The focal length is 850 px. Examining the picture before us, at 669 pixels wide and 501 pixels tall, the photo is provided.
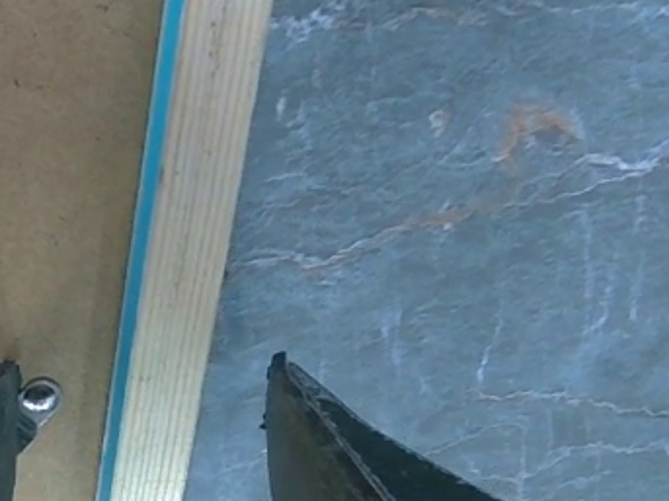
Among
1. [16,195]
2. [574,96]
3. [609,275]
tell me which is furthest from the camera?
[609,275]

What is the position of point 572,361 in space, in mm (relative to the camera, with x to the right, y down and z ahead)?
(54, 26, 212)

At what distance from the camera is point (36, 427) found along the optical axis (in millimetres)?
158

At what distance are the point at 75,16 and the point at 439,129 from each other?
7.6cm

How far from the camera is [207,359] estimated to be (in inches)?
6.62

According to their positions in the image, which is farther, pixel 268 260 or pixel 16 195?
pixel 268 260

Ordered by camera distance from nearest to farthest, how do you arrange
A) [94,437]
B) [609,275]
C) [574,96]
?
[94,437], [574,96], [609,275]

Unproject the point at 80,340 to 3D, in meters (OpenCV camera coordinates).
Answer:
(-0.048, 0.017, 0.155)

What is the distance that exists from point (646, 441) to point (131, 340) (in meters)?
0.14

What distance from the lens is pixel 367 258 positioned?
0.18 metres

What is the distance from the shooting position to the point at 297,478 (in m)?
0.12

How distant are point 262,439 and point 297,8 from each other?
0.09m

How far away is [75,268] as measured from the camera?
5.85 inches

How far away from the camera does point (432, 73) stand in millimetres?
169

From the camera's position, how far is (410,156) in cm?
17.4

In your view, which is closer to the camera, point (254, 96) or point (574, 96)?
point (254, 96)

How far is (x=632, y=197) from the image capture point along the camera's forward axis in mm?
201

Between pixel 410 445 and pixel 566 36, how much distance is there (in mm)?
94

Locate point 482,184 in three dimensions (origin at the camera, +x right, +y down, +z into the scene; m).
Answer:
(0.029, -0.013, 0.183)

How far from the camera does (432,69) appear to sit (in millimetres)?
169

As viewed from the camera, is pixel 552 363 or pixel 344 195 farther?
pixel 552 363

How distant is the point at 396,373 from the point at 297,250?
40 millimetres

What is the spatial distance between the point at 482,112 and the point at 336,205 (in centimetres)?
3.4
